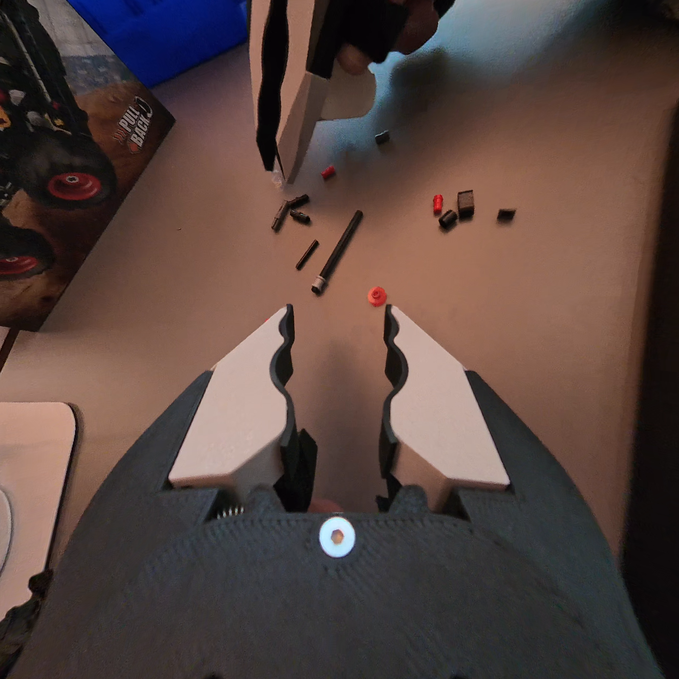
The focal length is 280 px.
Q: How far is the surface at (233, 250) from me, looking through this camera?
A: The camera is 22.7 centimetres from the surface at (233, 250).
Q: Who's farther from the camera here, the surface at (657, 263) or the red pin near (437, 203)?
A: The red pin near (437, 203) lies farther out.
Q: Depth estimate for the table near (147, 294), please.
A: About 24.9 centimetres.
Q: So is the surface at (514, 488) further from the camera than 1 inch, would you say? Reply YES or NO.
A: YES
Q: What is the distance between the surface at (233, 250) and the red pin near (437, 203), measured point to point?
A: Close to 15.4 centimetres.
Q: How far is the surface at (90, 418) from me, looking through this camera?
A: The depth is 23.6 centimetres.
